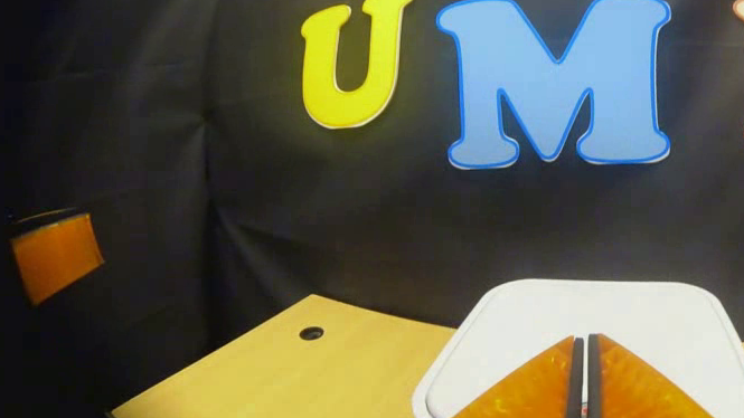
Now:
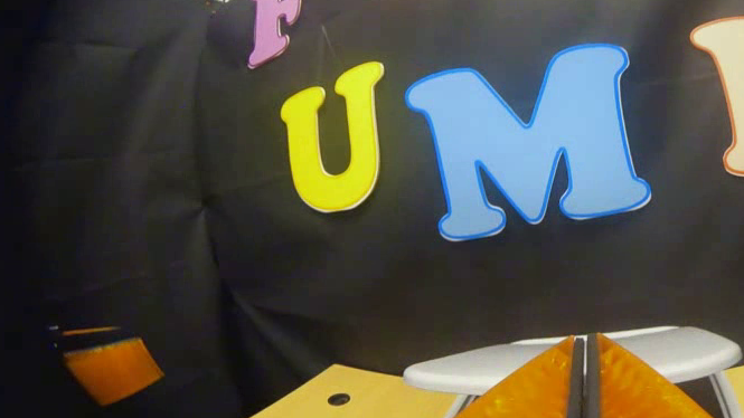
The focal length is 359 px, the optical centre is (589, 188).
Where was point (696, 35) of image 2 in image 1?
[739, 5]
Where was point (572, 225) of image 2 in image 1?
[585, 168]
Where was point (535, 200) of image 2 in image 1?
[552, 137]
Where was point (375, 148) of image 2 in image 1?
[394, 67]
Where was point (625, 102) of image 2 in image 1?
[660, 54]
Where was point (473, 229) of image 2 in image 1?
[484, 159]
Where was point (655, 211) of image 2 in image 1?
[669, 168]
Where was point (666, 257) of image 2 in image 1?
[671, 217]
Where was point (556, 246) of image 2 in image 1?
[564, 189]
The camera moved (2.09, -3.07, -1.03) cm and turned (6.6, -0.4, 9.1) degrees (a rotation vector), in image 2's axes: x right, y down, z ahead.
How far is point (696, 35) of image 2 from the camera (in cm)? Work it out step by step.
Same point in image 1: (739, 5)
Lens distortion: too large to triangulate
Estimated depth ≈ 50.6 cm
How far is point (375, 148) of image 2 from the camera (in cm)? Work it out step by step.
Same point in image 1: (394, 67)
Lens distortion: too large to triangulate
Estimated depth ≈ 52.4 cm
